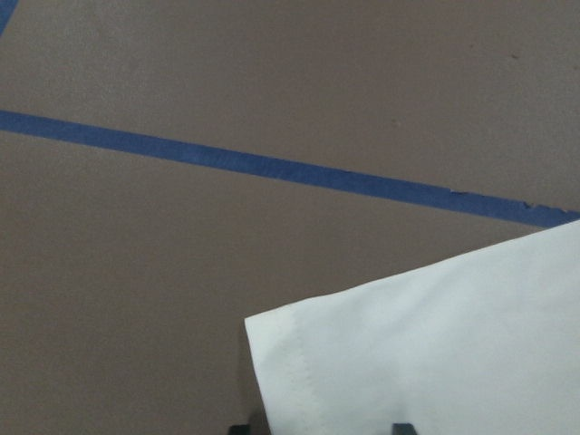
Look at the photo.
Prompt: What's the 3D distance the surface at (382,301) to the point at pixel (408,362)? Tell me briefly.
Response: Looks like 2.4cm.

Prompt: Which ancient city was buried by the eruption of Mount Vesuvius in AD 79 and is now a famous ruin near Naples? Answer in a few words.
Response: Pompeii

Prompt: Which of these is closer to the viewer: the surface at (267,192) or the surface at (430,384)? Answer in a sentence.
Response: That would be the surface at (430,384).

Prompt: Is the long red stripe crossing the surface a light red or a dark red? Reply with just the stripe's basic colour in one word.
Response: Blue

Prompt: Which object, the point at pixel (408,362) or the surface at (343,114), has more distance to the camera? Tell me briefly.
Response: Looks like the surface at (343,114).

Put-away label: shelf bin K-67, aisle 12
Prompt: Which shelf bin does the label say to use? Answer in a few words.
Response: Bin K-67

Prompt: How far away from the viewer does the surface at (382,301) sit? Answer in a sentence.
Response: The camera is 16.5cm from the surface at (382,301).

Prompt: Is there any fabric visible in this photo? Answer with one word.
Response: Yes

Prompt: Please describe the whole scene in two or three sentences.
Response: A piece of white cloth lies on a plain brown surface, with one corner pointing to the left. A long blue stripe that looks like tape crosses the surface above it, and a bit more blue shows in the top left corner. Two small dark tips, probably from the gripper, are just visible at the bottom edge.

